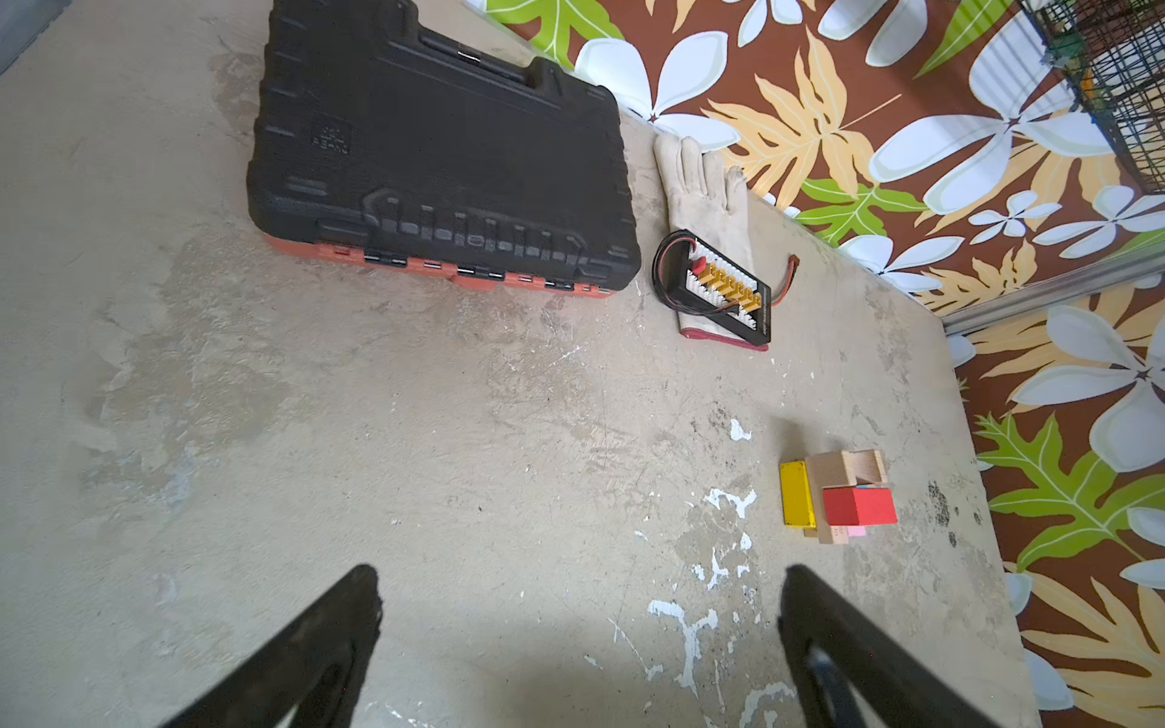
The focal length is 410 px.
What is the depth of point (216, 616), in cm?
20.4
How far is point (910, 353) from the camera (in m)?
0.662
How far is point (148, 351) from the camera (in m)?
0.220
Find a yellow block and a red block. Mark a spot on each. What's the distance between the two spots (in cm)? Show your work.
Yellow block: pixel (795, 476), depth ≈ 41.3 cm
Red block: pixel (855, 506), depth ≈ 35.7 cm
Offset across the image ≈ 2.6 cm
Depth offset = 41.3 - 35.7 = 5.6 cm
Distance = √(offset across the image² + depth offset²) = √(2.6² + 5.6²) = 6.2 cm
